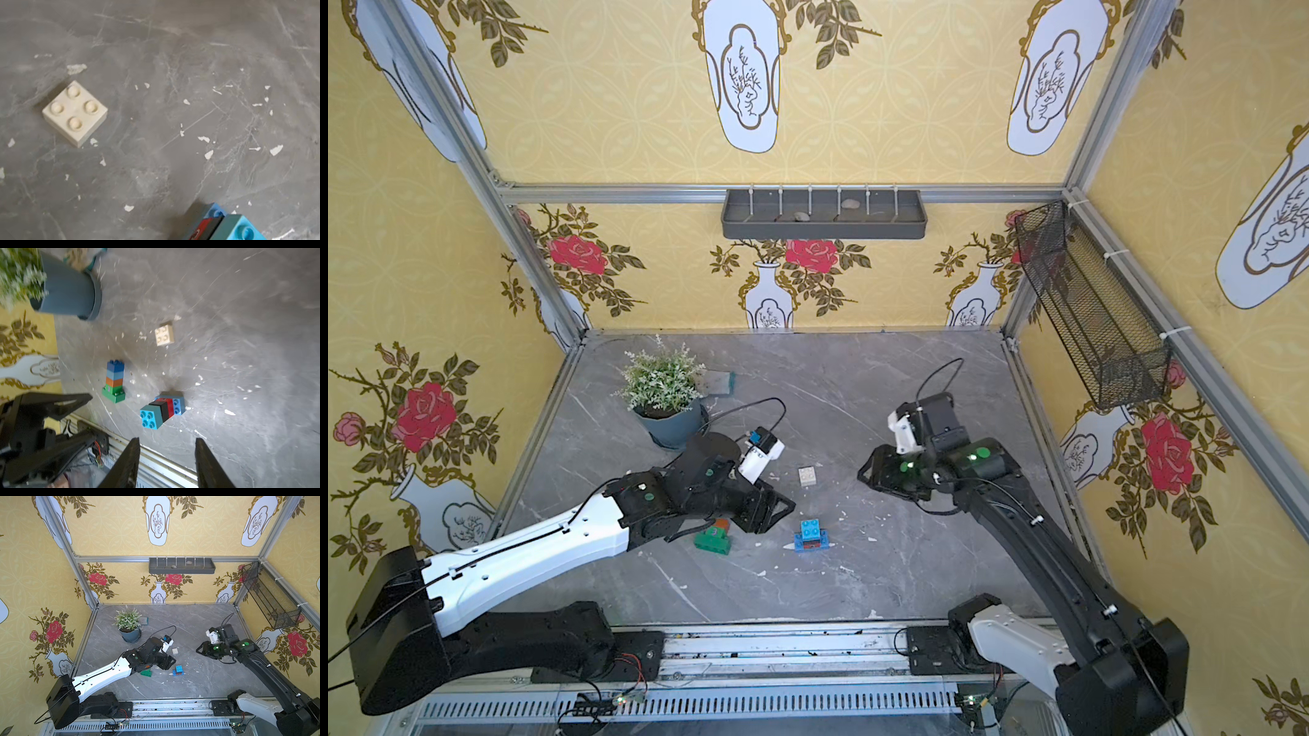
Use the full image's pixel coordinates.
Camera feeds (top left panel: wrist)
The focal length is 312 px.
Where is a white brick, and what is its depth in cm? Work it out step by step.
Pixel: (74, 112)
Edge pixels: (54, 94), (94, 130)
Span in the image = sqrt((94 - 54)**2 + (130 - 94)**2) = 54 px
Physical span ~ 3.6 cm
Distance = focal length * physical span / span in the image = 312 * 3.6 / 54 = 20.8 cm
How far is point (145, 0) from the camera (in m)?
0.290
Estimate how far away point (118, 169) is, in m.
0.241
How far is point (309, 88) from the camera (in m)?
0.336
